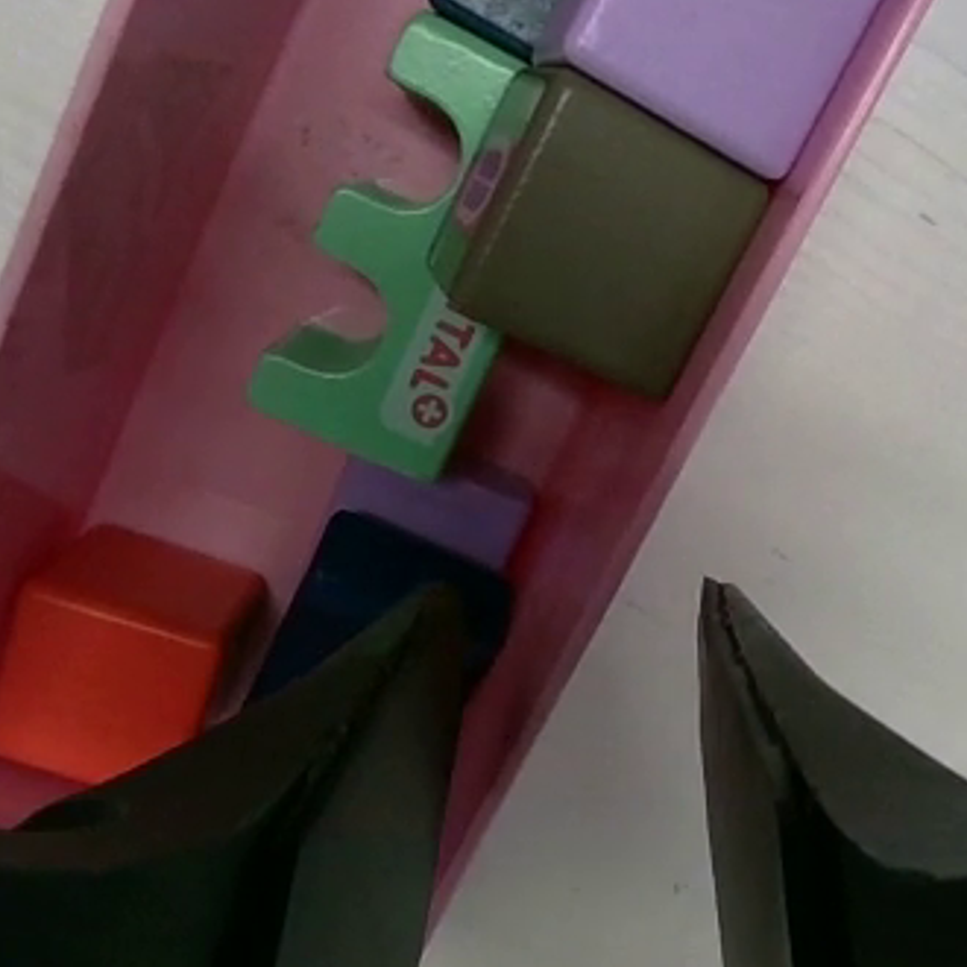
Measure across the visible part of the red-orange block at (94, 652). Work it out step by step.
True span ≈ 3.1 cm
Opposite edges: (12, 626), (216, 691)
Span in pixels = sqrt((216 - 12)^2 + (691 - 626)^2) = 214 px
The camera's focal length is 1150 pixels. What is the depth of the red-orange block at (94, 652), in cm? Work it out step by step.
Distance = focal length * true span / span in pixels = 1150 * 3.1 / 214 = 16.7 cm
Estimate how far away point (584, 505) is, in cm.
16.0
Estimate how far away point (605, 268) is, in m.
0.13
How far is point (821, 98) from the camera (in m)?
0.13
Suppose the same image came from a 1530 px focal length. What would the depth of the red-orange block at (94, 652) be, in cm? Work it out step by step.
Distance = focal length * true span / span in pixels = 1530 * 3.1 / 214 = 22.2 cm
